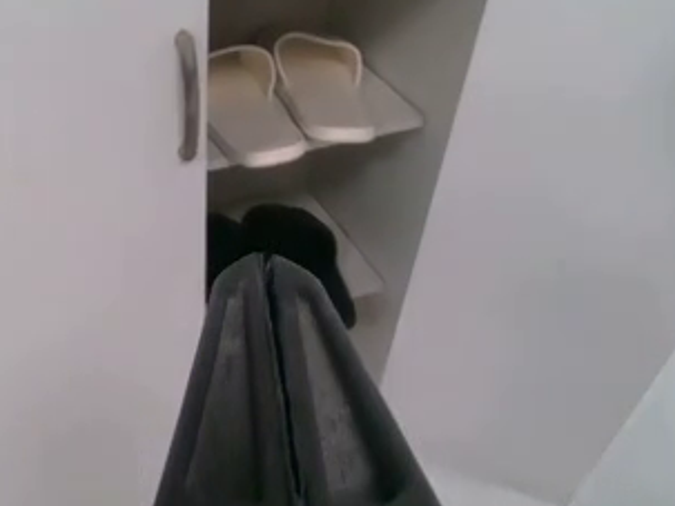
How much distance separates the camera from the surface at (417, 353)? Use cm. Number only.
73
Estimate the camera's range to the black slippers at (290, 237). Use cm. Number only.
72
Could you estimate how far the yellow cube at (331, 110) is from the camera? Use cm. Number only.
Yellow cube not found.
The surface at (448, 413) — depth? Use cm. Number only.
78
